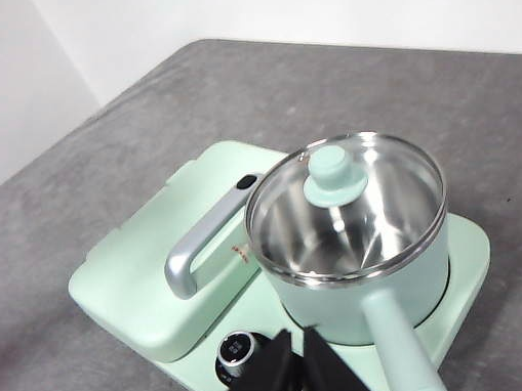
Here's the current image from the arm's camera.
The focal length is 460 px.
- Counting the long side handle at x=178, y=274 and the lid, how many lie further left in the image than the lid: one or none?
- One.
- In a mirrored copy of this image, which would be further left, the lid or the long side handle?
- The lid.
